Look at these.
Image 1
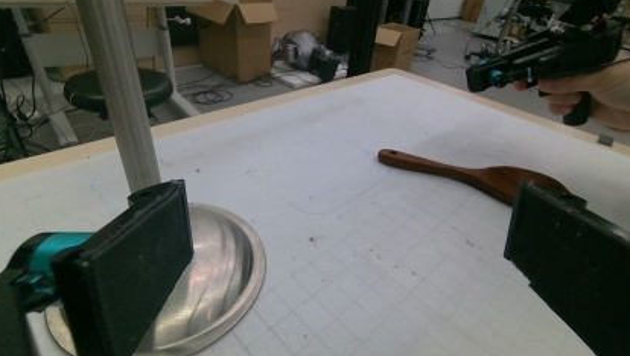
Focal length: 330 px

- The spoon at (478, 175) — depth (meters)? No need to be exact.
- about 0.4m
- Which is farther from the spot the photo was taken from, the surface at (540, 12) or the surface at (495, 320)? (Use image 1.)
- the surface at (540, 12)
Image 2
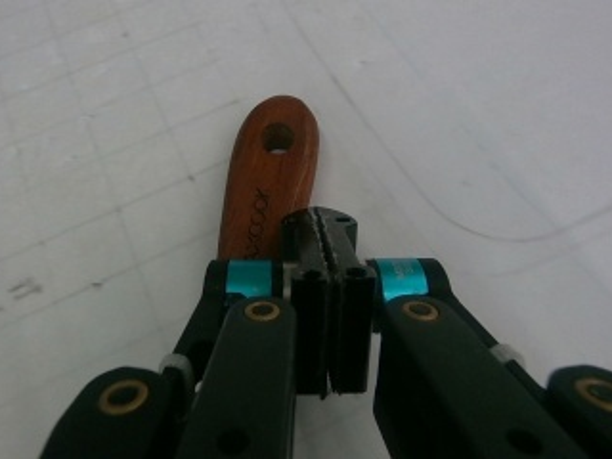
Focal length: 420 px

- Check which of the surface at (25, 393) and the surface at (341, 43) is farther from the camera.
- the surface at (341, 43)
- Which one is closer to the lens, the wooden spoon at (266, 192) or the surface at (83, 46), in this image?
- the wooden spoon at (266, 192)
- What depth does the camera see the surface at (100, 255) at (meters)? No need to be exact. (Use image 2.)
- about 0.1m
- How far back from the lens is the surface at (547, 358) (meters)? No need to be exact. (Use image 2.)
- about 0.1m
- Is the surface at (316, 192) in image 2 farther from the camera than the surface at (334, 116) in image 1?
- nope
